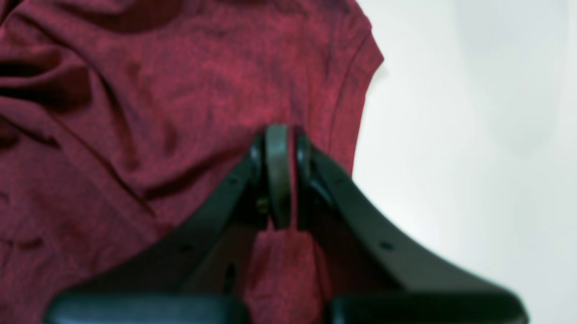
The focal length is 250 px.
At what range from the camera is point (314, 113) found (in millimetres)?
136

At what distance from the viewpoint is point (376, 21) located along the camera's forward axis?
0.552ft

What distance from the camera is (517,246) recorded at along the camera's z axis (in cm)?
15.7

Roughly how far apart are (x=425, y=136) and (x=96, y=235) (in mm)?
189

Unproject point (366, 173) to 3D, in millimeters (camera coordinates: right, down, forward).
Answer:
(47, 6, 149)

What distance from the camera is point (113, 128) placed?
0.384ft

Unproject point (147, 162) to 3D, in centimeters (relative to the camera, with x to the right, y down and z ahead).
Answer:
(-6.8, 0.0, 11.8)

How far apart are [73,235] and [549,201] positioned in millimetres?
281

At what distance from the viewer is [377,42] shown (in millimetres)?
166

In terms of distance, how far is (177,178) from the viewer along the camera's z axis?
0.117 m

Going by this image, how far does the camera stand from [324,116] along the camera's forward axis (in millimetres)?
135

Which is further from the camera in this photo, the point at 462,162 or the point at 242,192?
the point at 462,162

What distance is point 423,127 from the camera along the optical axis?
0.526 feet

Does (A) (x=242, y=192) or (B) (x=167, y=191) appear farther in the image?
(B) (x=167, y=191)

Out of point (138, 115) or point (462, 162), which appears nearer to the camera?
point (138, 115)

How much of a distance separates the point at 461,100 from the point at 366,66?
7.9 cm

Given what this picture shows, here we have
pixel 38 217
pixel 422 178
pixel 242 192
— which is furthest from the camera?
pixel 422 178

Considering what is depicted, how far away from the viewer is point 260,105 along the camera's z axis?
5.16 inches

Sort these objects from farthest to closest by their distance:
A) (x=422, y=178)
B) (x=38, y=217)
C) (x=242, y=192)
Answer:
(x=422, y=178) → (x=38, y=217) → (x=242, y=192)

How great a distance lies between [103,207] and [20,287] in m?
0.045

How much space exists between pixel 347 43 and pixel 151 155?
0.121 metres

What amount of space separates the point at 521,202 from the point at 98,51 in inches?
10.44

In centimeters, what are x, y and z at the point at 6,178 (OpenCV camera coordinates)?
(-12.6, 0.7, 10.8)
